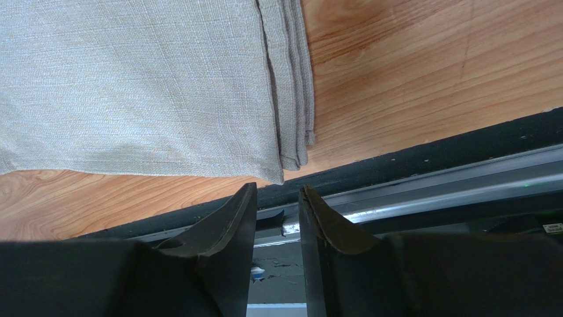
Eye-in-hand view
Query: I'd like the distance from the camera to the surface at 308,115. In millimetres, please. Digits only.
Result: 140
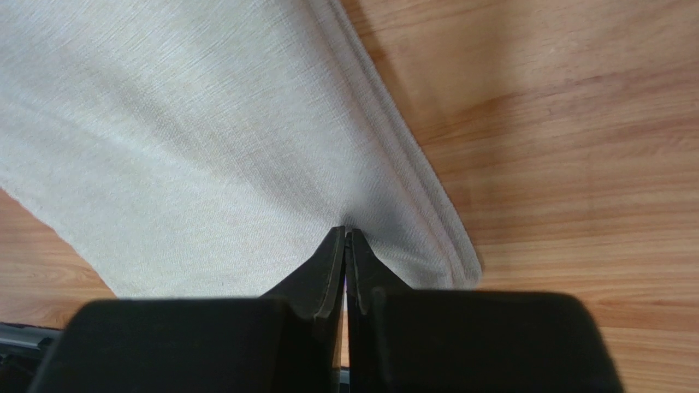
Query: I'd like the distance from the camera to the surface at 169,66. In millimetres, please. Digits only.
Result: 137
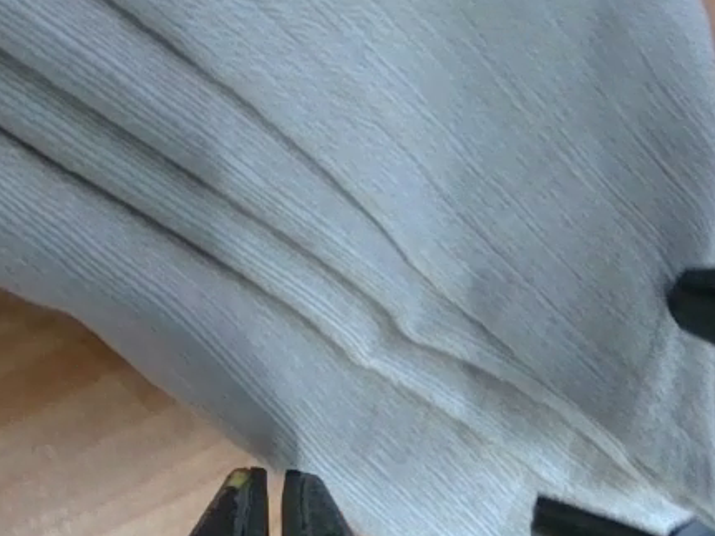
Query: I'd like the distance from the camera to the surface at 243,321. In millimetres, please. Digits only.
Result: 138
